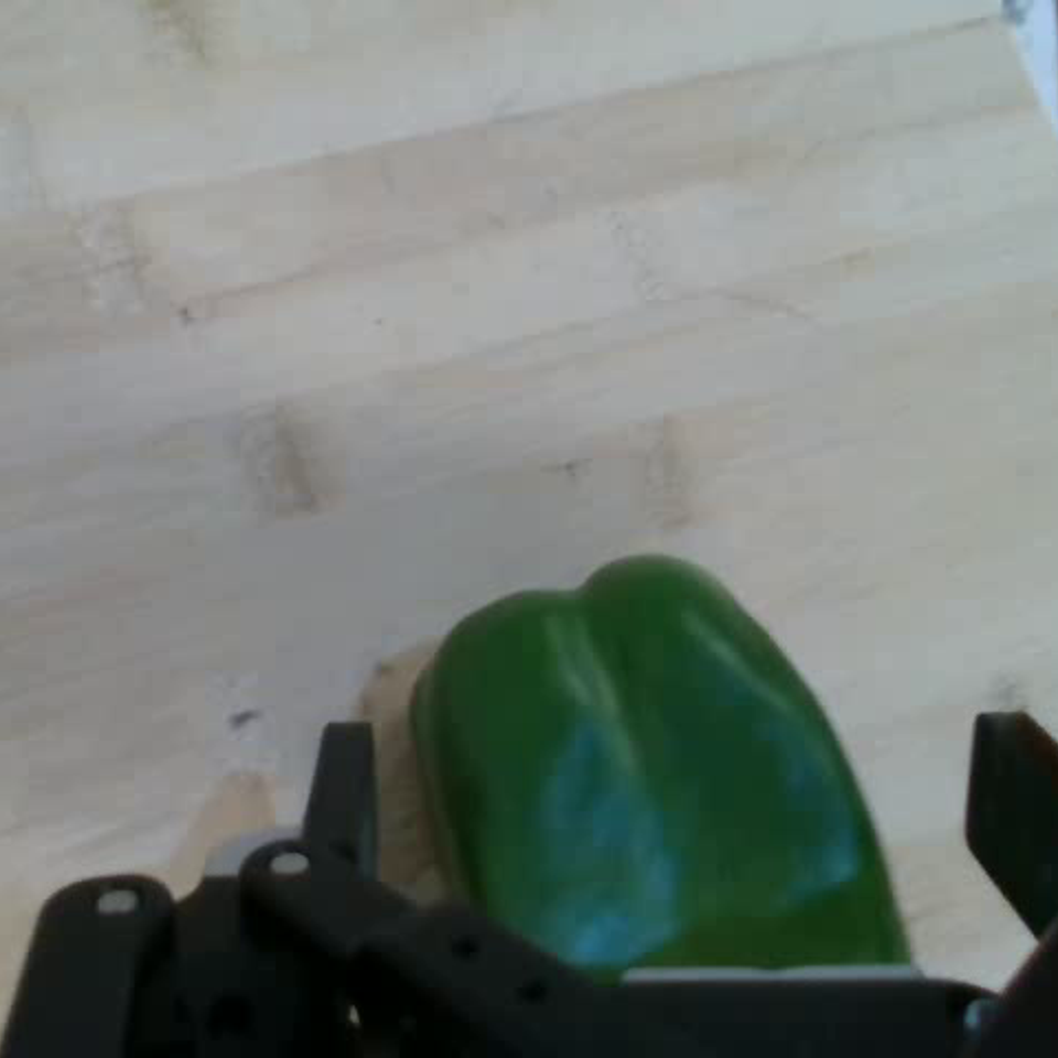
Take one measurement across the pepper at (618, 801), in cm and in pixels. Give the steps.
Physical size ≈ 6.0 cm
Opposite edges: (440, 852), (837, 740)
Size in pixels = √((837 - 440)² + (852 - 740)²) = 412 px
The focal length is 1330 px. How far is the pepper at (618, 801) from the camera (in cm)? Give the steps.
Distance = focal length × physical size / size in pixels = 1330 × 6.0 / 412 = 19.4 cm
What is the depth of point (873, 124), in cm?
29.5
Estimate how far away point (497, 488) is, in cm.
25.7
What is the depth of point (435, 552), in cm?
25.1
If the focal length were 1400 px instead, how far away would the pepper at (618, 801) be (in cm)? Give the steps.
Distance = focal length × physical size / size in pixels = 1400 × 6.0 / 412 = 20.4 cm
